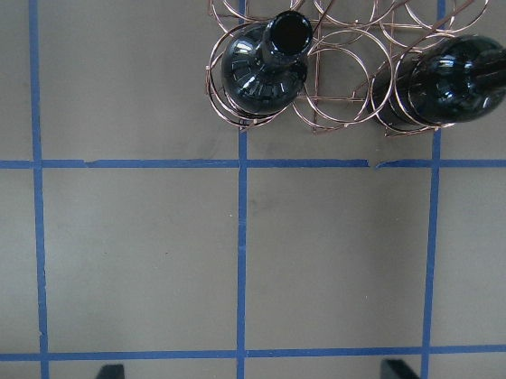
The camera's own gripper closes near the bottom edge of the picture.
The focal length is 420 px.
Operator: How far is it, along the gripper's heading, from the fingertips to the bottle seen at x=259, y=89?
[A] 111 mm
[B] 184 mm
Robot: [B] 184 mm
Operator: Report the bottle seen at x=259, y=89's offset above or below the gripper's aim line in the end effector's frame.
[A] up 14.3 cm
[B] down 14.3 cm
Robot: [A] up 14.3 cm
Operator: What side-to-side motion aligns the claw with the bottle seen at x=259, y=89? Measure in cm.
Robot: Right 2.0 cm
